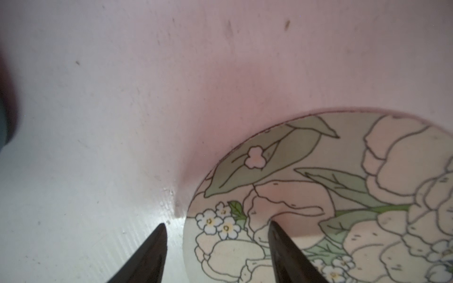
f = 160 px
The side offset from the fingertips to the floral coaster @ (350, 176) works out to 0.068 meters to the right.
